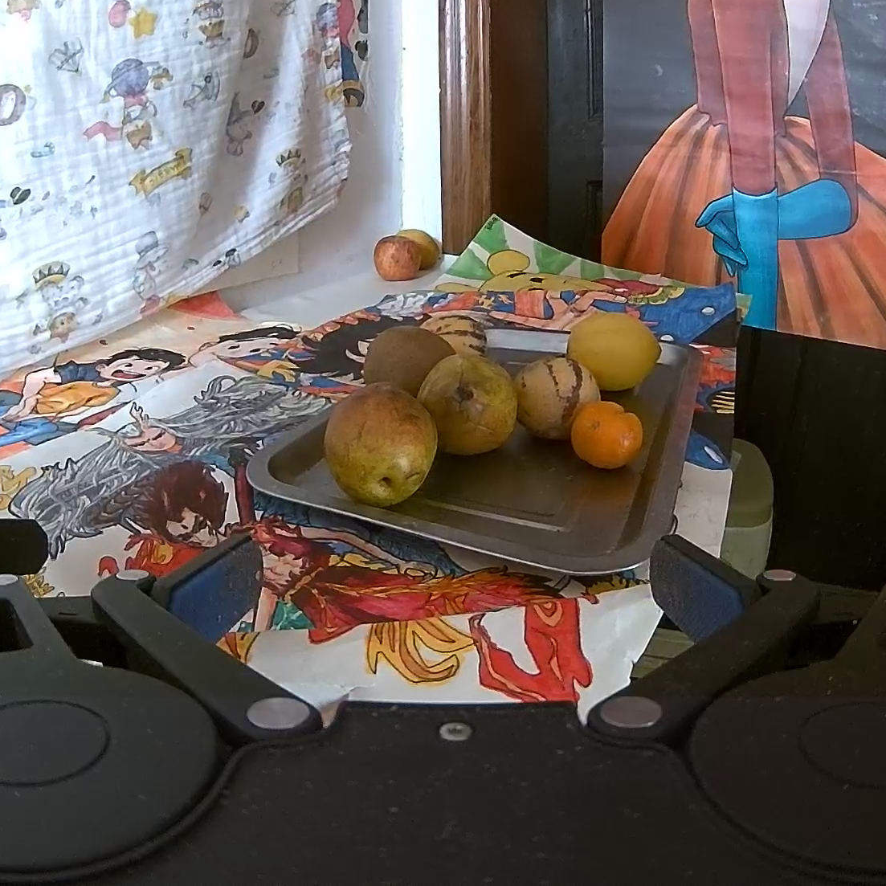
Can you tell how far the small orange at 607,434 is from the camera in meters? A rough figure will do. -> In this image, the depth of the small orange at 607,434 is roughly 0.29 m.
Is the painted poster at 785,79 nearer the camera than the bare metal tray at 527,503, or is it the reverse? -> Of the painted poster at 785,79 and the bare metal tray at 527,503, the shallower in depth is the bare metal tray.
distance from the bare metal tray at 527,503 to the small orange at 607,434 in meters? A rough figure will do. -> The bare metal tray at 527,503 and the small orange at 607,434 sit about 0.05 m from each other.
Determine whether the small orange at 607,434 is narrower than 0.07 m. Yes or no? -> Yes
